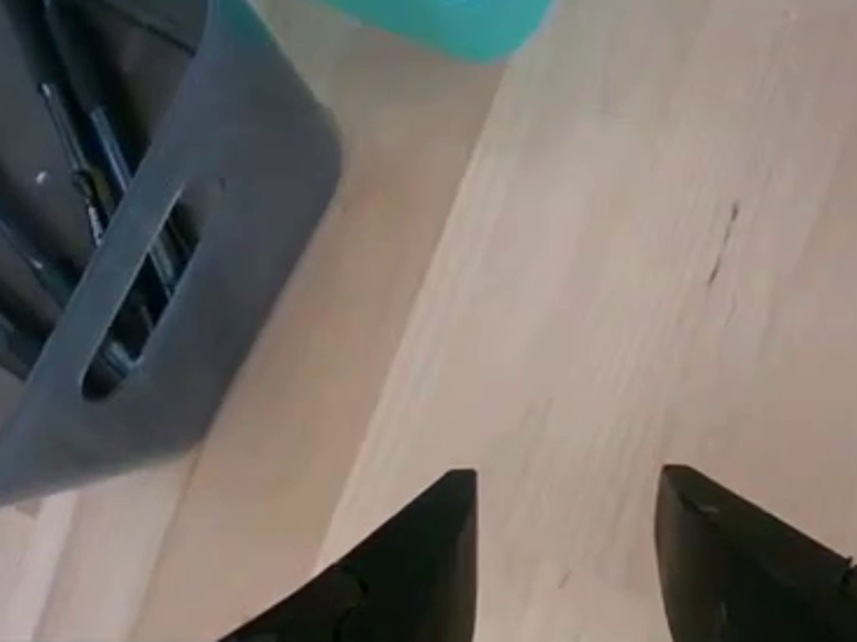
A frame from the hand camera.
- How big a vertical shift, in the tool frame, aims the gripper at the pens at (64, 94)? Roughly is fine.
- up: 60 millimetres
- Looking at this frame, should the TCP go left to align with the pens at (64, 94)? Answer yes or no.
- yes
- How far should the end effector advance along its axis to be level with the pens at (64, 94)? Roughly is fine.
- 149 millimetres
